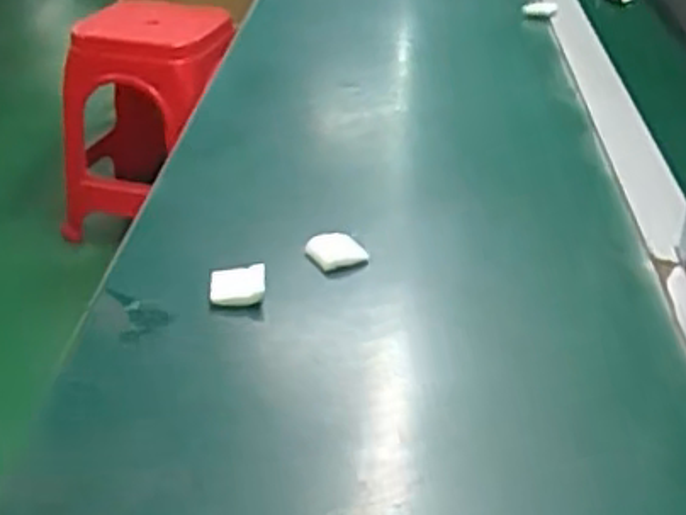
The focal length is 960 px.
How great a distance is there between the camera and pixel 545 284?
2.397ft

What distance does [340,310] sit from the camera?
0.65 metres

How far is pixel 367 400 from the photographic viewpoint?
0.57m

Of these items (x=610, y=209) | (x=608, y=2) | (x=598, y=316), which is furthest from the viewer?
(x=608, y=2)

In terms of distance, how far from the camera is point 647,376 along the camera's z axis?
1.950 feet

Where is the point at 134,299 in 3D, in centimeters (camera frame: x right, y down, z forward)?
(-14.1, 2.9, 64.7)

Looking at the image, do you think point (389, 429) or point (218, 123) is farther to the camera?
point (218, 123)

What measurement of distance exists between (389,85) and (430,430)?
567mm

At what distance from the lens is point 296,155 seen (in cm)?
86.0

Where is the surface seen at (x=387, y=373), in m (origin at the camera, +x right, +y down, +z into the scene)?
(0.027, 0.070, 0.587)

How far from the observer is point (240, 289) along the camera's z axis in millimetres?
652

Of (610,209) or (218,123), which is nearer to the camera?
(610,209)

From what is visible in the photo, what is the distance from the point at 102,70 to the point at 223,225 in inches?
51.70

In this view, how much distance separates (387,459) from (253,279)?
0.623 ft

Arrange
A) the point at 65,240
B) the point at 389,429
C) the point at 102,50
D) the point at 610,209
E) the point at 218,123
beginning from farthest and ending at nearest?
the point at 65,240
the point at 102,50
the point at 218,123
the point at 610,209
the point at 389,429

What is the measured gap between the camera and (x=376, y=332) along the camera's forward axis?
623mm

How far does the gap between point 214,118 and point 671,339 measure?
49.3 cm

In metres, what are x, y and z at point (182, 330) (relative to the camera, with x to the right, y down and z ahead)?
(-0.107, 0.048, 0.634)

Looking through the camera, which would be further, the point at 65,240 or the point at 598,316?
the point at 65,240

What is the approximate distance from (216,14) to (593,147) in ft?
3.84

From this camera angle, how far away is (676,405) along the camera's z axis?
57.0cm

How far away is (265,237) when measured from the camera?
0.72 meters

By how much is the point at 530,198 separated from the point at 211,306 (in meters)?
0.36
